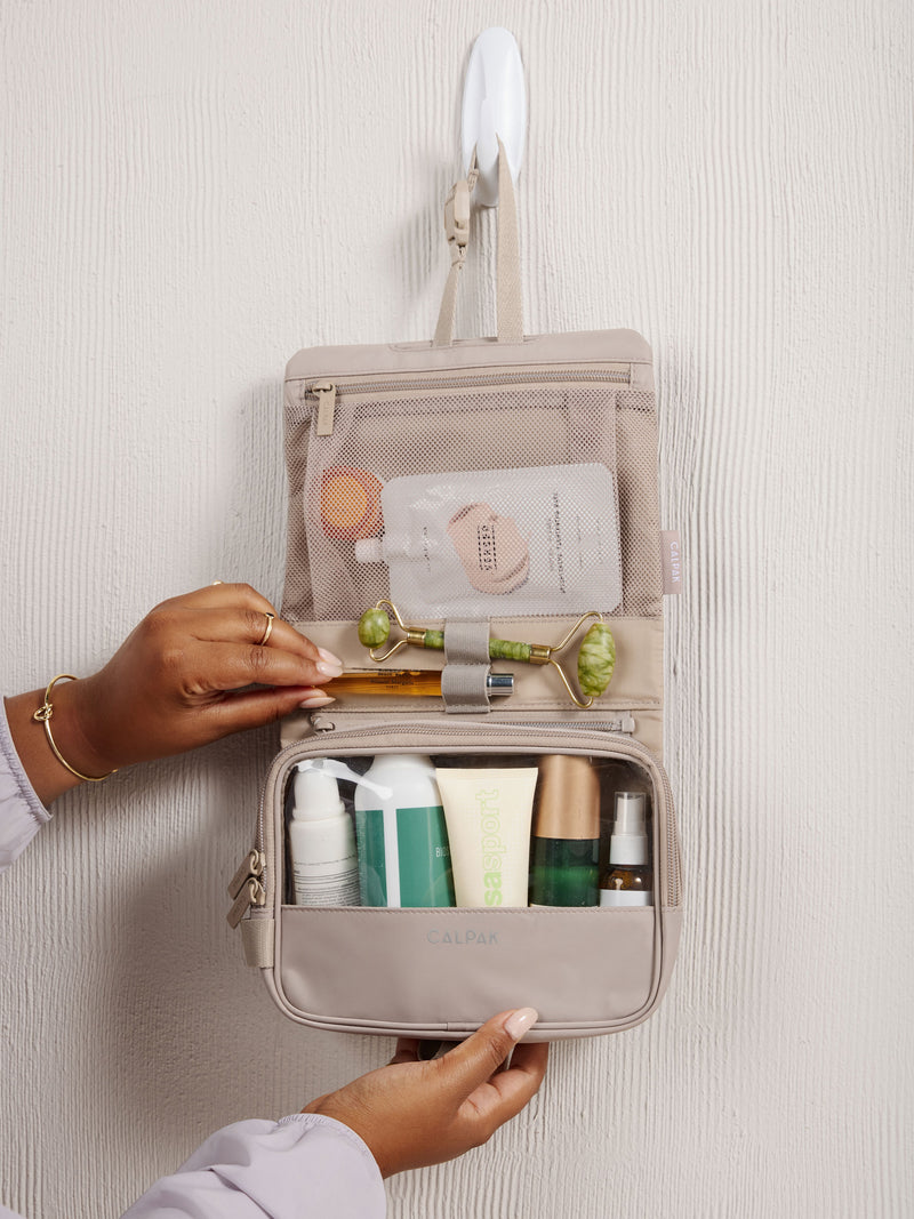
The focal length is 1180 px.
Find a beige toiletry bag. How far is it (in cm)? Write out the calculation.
Position in the image: (473, 566)
Opposite edges: (460, 1035), (504, 176)
Size in the image = √((504 − 460)² + (1035 − 176)²) = 860 px
True size ≈ 48.7 cm
Distance = focal length × true size ÷ size in the image = 1180 × 48.7 ÷ 860 = 66.8 cm
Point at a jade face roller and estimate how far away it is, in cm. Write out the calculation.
Position in the image: (505, 648)
Opposite edges: (359, 628), (615, 665)
Size in the image = √((615 − 359)² + (665 − 628)²) = 259 px
True size ≈ 14.4 cm
Distance = focal length × true size ÷ size in the image = 1180 × 14.4 ÷ 259 = 65.6 cm
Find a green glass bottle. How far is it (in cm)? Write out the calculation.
Position in the image: (566, 834)
Opposite edges: (563, 905), (569, 755)
Size in the image = √((569 − 563)² + (905 − 755)²) = 150 px
True size ≈ 8.1 cm
Distance = focal length × true size ÷ size in the image = 1180 × 8.1 ÷ 150 = 63.7 cm
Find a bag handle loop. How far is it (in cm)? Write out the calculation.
Position in the image: (503, 256)
Opposite edges: (497, 339), (499, 139)
Size in the image = √((499 − 497)² + (339 − 139)²) = 200 px
True size ≈ 11.9 cm
Distance = focal length × true size ÷ size in the image = 1180 × 11.9 ÷ 200 = 70.2 cm
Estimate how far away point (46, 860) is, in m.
0.778
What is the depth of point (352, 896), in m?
0.643
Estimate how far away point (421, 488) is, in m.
0.675
